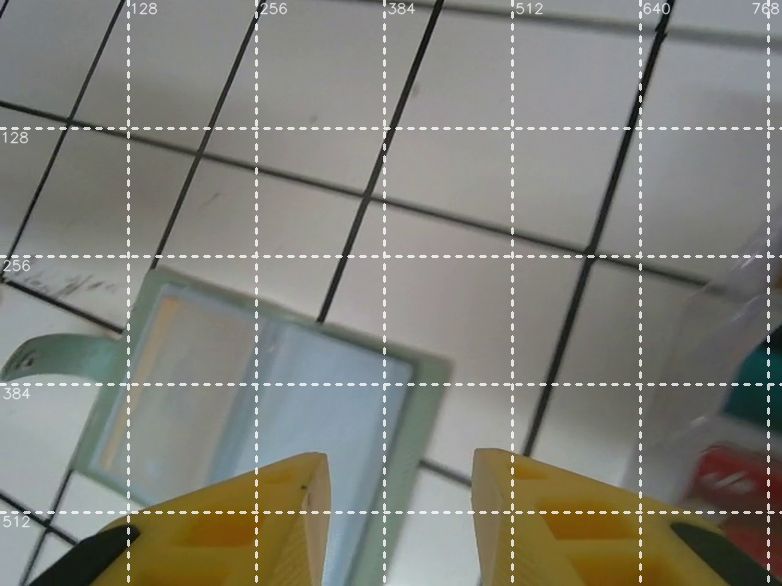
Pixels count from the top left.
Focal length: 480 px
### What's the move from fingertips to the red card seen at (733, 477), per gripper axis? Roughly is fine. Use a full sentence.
The displacement from the fingertips to the red card seen at (733, 477) in the end-effector frame is 9 centimetres to the right, 3 centimetres down and 3 centimetres forward.

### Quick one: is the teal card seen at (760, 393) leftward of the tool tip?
No.

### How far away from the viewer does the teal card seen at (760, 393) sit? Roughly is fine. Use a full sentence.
From the lens, the teal card seen at (760, 393) is about 12 centimetres away.

